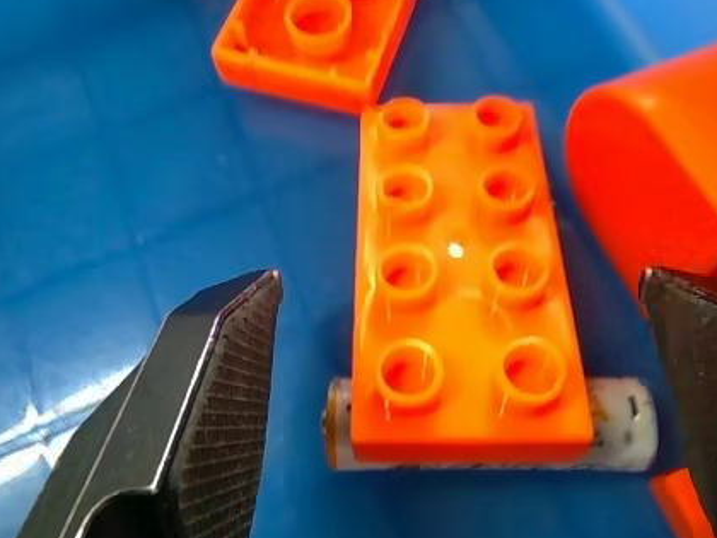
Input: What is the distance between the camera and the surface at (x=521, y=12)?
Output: 0.137 m
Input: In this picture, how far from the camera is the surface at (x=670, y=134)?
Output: 0.090 m
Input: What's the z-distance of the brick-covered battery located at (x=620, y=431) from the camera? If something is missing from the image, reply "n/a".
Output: 0.098 m
